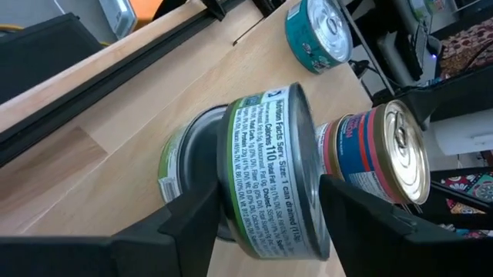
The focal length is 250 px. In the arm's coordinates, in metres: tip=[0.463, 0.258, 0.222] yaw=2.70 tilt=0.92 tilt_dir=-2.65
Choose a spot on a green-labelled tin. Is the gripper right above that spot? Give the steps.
Green-labelled tin: pixel (269, 169)
Going straight down, the gripper lands at: (271, 184)
Error right in the picture ≈ -0.012 m
Error up in the picture ≈ 0.003 m
Picture right, in the arm's axes = (cos(yaw), sin(yaw)) = (cos(2.70), sin(2.70)) = (-0.904, 0.427)
Picture up, in the arm's axes = (-sin(yaw), cos(yaw)) = (-0.427, -0.904)
Move = error right × picture right + error up × picture up = -0.012 × (-0.904, 0.427) + 0.003 × (-0.427, -0.904) = (0.010, -0.008) m
New position = tip + move = (0.463, 0.258) + (0.010, -0.008) = (0.473, 0.250) m
Length of the move = √(0.010² + (-0.008)²) = 0.013 m
Lined up (within 0.02 m)? 0.013 < 0.02, so yes
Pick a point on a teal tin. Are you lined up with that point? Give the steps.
Teal tin: pixel (316, 31)
Going straight down, the gripper lands at: (271, 184)
Error right in the picture ≈ 0.103 m
Error up in the picture ≈ 0.173 m
Picture right, in the arm's axes = (cos(yaw), sin(yaw)) = (cos(2.70), sin(2.70)) = (-0.904, 0.427)
Picture up, in the arm's axes = (-sin(yaw), cos(yaw)) = (-0.427, -0.904)
Move = error right × picture right + error up × picture up = 0.103 × (-0.904, 0.427) + 0.173 × (-0.427, -0.904) = (-0.167, -0.112) m
New position = tip + move = (0.463, 0.258) + (-0.167, -0.112) = (0.296, 0.146) m
Length of the move = √((-0.167)² + (-0.112)²) = 0.201 m
Lined up (within 0.02 m)? 0.201 ≥ 0.02, so no
